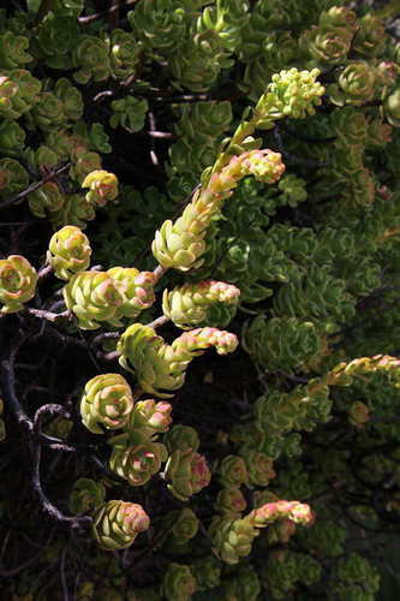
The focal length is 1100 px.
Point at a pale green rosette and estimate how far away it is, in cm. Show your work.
Pixel: (166, 356)
Opposite edges: (120, 363), (237, 341)
Apparent span = sqrt((237 - 120)^2 + (363 - 341)^2) = 119 px
True span: about 6.0 cm
Depth = focal length * true span / apparent span = 1100 * 6.0 / 119 = 55.5 cm
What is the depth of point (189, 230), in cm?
54.3
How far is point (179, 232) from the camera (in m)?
0.550
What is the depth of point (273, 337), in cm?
72.3
